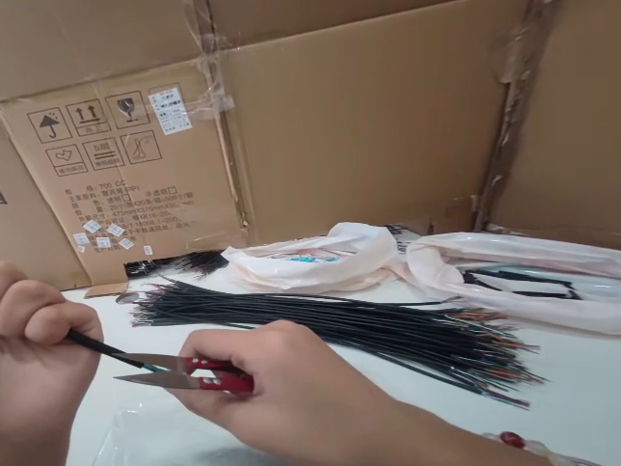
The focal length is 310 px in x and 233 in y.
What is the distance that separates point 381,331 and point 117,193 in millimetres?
533

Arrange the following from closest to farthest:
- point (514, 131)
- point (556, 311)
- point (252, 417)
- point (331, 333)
1. point (252, 417)
2. point (331, 333)
3. point (556, 311)
4. point (514, 131)

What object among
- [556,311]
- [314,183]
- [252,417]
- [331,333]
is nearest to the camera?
[252,417]

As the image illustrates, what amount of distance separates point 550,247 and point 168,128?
0.652m

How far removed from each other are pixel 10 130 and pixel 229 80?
1.294 feet

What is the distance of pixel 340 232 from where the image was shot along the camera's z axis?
701 millimetres

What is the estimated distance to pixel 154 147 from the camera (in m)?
0.506

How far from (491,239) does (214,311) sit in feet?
1.608

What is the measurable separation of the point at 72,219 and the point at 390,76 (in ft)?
2.134

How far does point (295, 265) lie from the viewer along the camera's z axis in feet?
1.737

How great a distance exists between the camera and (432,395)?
38.1cm

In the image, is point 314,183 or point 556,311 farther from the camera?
point 314,183

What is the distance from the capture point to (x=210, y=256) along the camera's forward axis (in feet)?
2.327

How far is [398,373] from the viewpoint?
407 mm

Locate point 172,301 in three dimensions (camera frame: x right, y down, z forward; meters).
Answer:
(-0.234, 0.160, 0.492)

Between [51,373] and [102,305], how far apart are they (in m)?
0.518

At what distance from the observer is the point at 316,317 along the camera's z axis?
18.26 inches

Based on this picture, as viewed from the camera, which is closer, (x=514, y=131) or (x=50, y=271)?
(x=50, y=271)

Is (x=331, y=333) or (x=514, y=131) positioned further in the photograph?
(x=514, y=131)

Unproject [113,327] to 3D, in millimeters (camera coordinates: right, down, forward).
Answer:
(-332, 219, 444)

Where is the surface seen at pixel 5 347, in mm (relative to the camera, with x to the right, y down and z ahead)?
(-132, 68, 97)

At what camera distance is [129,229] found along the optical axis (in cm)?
55.7

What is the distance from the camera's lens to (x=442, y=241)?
2.175 feet
